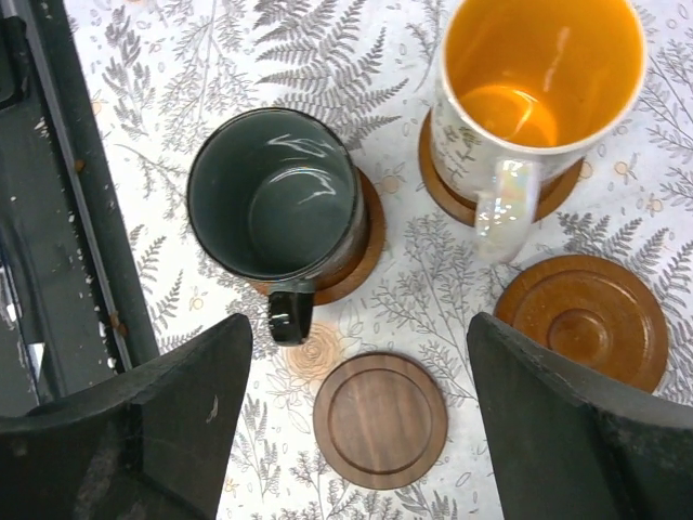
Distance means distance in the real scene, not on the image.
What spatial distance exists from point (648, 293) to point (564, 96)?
13.5 cm

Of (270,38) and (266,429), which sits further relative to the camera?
(270,38)

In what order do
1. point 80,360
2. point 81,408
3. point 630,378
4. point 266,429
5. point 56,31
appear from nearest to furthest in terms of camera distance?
point 81,408 < point 630,378 < point 266,429 < point 80,360 < point 56,31

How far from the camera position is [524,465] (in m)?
0.097

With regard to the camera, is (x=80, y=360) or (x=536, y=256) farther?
(x=80, y=360)

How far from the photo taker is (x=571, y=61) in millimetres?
240

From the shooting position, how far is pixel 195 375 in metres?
0.101

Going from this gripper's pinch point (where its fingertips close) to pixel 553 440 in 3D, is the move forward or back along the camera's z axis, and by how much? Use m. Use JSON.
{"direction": "back", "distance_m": 0.068}

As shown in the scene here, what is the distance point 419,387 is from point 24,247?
313 mm

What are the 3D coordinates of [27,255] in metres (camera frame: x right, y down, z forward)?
(-0.243, -0.004, 0.361)

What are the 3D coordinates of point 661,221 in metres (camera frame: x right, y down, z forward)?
(0.209, -0.026, 0.303)

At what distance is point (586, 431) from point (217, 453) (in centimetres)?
8.4

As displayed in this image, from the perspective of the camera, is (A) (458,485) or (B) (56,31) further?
(B) (56,31)

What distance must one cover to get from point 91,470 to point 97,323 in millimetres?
323

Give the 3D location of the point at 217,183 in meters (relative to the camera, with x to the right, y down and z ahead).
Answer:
(-0.074, -0.044, 0.272)

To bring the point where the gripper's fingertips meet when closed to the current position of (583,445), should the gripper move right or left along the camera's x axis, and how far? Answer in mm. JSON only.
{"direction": "right", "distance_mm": 32}

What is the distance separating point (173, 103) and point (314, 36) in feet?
0.385

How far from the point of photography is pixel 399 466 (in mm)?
305

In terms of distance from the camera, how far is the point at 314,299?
31.6cm

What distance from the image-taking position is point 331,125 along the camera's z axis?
0.340 meters

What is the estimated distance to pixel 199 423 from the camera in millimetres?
103

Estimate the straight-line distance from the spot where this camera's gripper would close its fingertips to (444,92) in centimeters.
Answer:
11.3

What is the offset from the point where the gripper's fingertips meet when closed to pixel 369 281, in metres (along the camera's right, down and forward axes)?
(0.012, -0.005, 0.176)

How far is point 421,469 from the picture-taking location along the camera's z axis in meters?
0.302

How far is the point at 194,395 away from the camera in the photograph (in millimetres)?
100

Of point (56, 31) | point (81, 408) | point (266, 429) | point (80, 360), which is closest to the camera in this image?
point (81, 408)

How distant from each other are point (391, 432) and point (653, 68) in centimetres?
30.5
